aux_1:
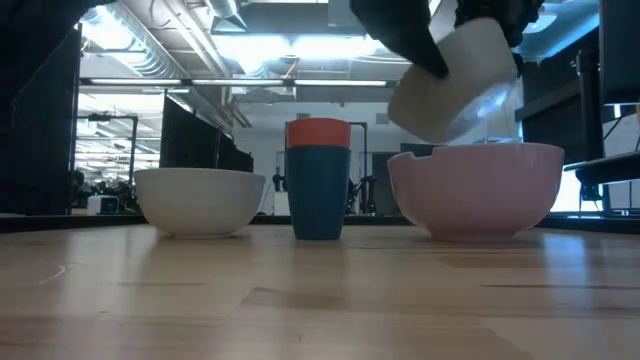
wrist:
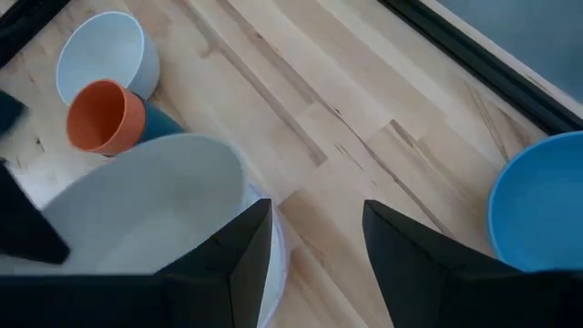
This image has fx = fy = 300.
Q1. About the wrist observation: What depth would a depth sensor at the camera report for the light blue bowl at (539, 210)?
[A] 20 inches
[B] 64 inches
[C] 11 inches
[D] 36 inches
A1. [C] 11 inches

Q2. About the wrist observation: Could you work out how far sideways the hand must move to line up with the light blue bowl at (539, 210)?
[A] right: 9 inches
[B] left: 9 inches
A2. [A] right: 9 inches

